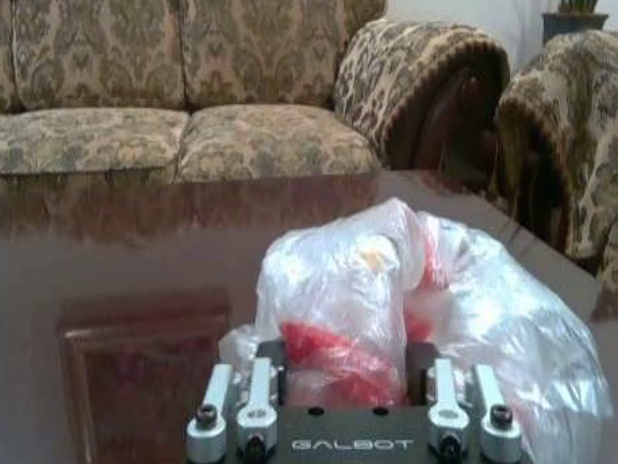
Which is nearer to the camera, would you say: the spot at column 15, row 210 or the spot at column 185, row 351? The spot at column 185, row 351, I think.
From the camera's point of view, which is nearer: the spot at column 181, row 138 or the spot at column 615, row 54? The spot at column 615, row 54, it seems.
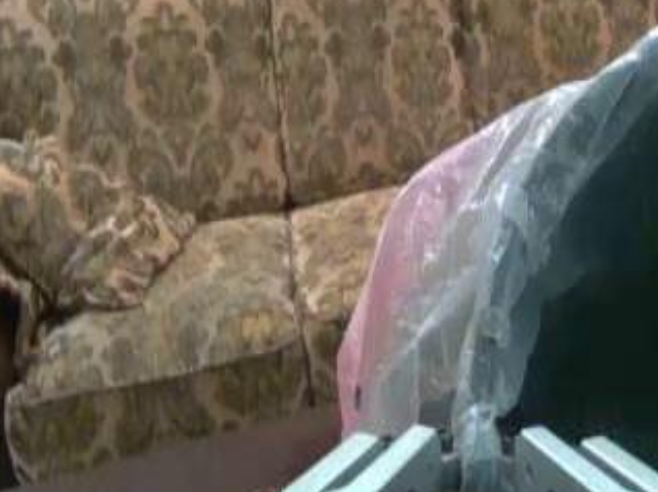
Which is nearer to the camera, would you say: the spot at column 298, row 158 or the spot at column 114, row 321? The spot at column 114, row 321, I think.
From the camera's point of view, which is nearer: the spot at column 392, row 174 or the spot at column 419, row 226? The spot at column 419, row 226, it seems.
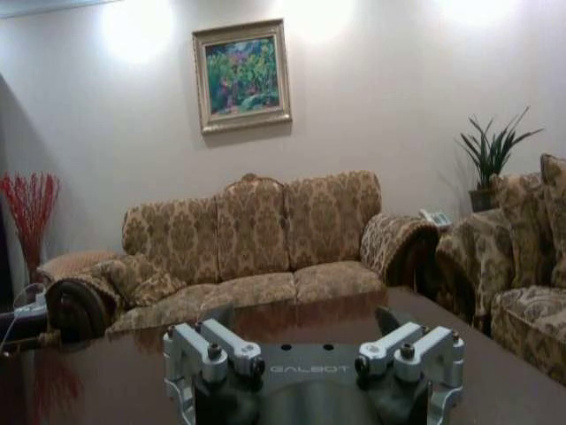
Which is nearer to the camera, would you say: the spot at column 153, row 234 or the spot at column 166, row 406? The spot at column 166, row 406, I think.
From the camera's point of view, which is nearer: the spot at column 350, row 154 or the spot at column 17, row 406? The spot at column 17, row 406, it seems.
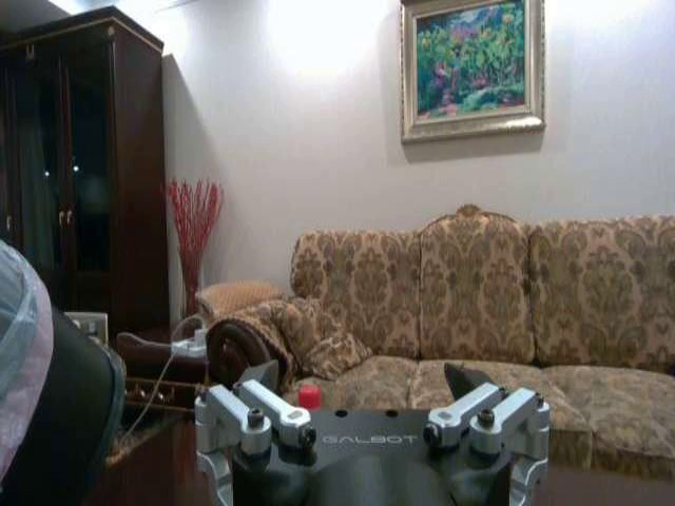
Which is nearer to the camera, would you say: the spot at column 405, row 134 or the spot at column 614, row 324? The spot at column 614, row 324, I think.
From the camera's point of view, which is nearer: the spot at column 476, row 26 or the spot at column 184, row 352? The spot at column 184, row 352, it seems.
